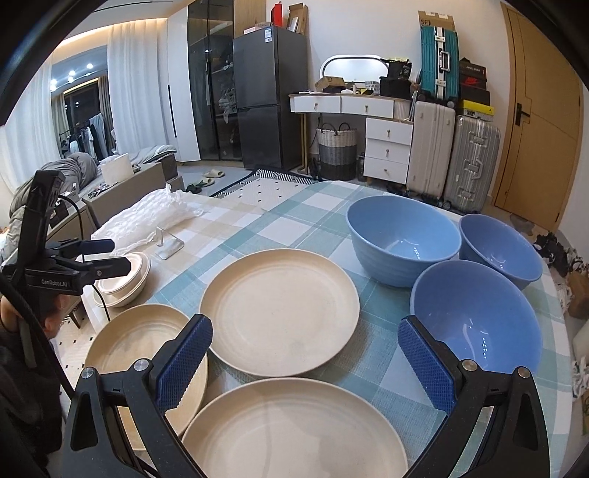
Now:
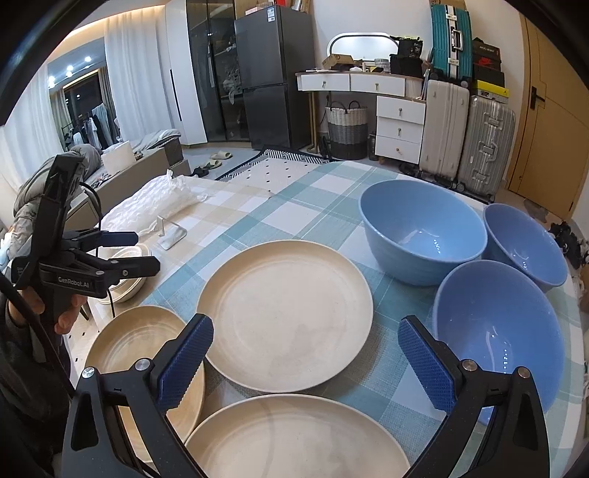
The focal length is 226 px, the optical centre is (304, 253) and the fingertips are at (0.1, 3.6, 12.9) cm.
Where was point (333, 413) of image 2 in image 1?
[327, 397]
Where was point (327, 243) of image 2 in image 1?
[318, 252]
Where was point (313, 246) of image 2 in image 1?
[305, 254]
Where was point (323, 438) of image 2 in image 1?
[319, 422]
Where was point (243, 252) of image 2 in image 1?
[242, 259]
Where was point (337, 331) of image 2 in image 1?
[327, 326]
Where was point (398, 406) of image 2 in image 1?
[386, 391]
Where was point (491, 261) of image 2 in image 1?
[464, 261]
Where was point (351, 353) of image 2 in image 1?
[339, 344]
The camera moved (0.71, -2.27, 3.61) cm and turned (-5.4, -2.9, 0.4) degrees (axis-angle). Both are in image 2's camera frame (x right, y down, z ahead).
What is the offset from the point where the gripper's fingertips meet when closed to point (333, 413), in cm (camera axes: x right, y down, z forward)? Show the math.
Same point in image 1: (327, 397)
Lens distortion: too large to triangulate
Estimated depth ≈ 16.5 cm
Right of the camera ≈ 2.6 cm
Down from the camera ≈ 14.4 cm
From the fingertips = (right, down, depth) - fingertips = (2.6, 14.4, 16.5) - (0.1, 3.6, 12.9) = (2.5, 10.8, 3.6) cm
Between the fingers? no
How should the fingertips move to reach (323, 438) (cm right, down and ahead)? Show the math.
Same point in image 1: (319, 422)
Lens distortion: too large to triangulate
Estimated depth ≈ 15.6 cm
Right of the camera ≈ 1.8 cm
Down from the camera ≈ 17.1 cm
From the fingertips = (right, down, depth) - fingertips = (1.8, 17.1, 15.6) - (0.1, 3.6, 12.9) = (1.7, 13.5, 2.7) cm
Between the fingers? no
